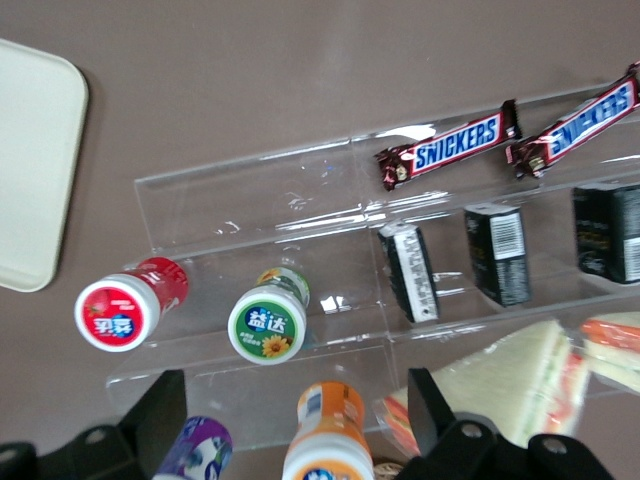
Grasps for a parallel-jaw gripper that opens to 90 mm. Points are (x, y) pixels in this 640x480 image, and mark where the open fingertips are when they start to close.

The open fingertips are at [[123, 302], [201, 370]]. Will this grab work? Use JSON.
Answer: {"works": false, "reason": "finger_hits_object"}

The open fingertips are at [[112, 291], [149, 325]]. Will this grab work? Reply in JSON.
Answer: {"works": false, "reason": "too_narrow"}

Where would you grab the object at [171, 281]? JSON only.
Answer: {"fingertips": [[108, 262], [161, 345]]}

